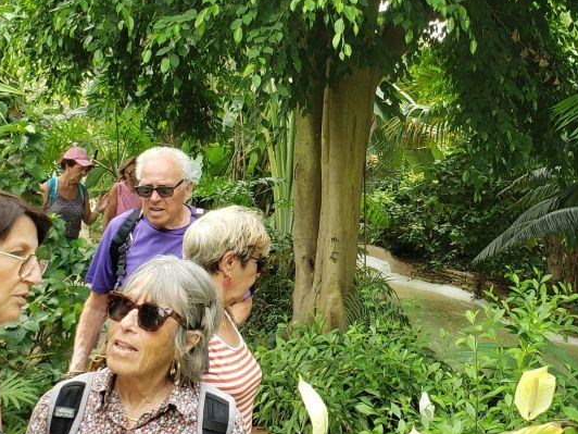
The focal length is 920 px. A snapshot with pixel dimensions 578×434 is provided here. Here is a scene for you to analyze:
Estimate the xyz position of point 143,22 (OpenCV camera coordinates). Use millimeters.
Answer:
(-1030, -1395, 6686)

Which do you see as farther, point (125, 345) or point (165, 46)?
point (165, 46)

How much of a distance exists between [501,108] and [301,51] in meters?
1.44

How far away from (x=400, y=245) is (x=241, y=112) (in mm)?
7368

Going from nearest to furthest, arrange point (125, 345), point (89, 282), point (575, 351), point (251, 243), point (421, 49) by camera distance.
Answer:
point (125, 345)
point (251, 243)
point (89, 282)
point (421, 49)
point (575, 351)

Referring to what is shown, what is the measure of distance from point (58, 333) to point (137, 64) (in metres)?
3.68

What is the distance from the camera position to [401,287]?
481 inches

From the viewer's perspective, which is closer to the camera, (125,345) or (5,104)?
(125,345)

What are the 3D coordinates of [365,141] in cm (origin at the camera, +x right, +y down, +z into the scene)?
(58, -57, 694)

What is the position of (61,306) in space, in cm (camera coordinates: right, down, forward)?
(-93, 37, 395)

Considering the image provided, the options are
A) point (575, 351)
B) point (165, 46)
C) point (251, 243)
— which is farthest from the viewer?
point (575, 351)

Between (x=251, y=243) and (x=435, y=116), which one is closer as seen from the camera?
(x=251, y=243)

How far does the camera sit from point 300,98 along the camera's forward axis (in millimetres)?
6135

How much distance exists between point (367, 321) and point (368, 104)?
5.36 feet

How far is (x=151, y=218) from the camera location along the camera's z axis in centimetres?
358

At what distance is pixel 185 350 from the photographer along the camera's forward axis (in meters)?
2.14

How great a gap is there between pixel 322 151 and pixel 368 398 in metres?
2.14

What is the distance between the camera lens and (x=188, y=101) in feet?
26.1

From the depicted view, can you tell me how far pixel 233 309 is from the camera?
3028 mm

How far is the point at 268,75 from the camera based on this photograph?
201 inches

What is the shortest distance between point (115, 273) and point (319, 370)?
2.51 metres

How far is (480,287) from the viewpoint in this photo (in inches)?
476

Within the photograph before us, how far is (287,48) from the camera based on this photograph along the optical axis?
5.15 metres
